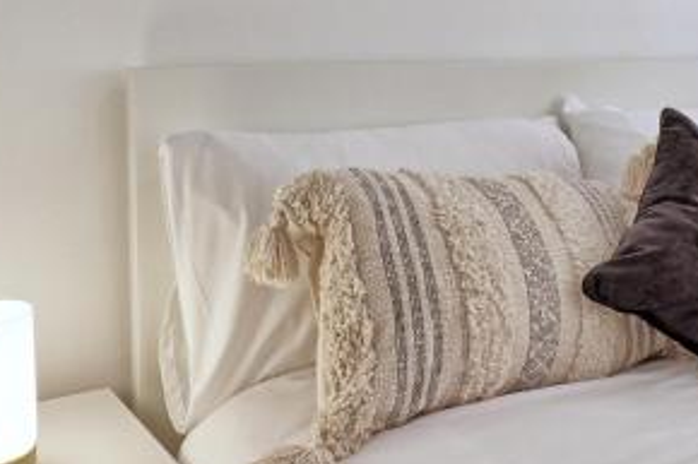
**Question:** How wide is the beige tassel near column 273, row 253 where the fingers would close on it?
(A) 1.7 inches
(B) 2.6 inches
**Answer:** B

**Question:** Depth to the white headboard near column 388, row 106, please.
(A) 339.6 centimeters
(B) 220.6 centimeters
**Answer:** B

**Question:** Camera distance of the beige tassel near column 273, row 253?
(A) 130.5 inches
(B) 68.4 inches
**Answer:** B

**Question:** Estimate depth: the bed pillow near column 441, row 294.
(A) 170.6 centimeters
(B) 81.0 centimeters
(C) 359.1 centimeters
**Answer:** A

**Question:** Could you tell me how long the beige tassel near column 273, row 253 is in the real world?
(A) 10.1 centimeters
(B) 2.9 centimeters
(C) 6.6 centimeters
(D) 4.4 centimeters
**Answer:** A

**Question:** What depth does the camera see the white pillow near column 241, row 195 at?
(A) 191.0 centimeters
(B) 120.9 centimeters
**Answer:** A

